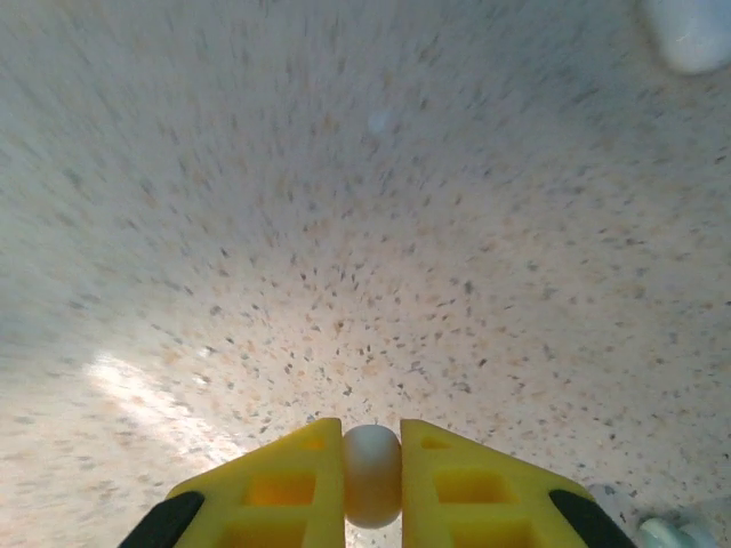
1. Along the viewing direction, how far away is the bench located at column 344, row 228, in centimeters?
17.1 cm.
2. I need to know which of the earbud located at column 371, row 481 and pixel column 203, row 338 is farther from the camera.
Pixel column 203, row 338.
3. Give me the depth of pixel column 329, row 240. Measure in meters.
0.171 m.
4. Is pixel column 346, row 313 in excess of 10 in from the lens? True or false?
False.
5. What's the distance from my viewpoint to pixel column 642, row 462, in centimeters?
17.5 cm.
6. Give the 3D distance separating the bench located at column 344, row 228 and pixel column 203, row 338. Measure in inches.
2.7 in.
